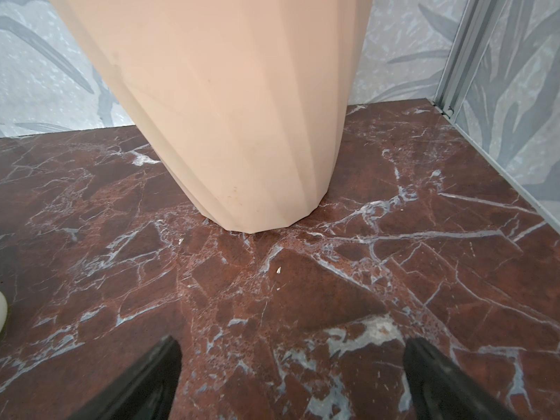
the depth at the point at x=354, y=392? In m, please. About 0.142 m.
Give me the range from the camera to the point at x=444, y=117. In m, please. About 0.333 m.
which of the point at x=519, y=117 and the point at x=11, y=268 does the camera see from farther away The point at x=519, y=117.
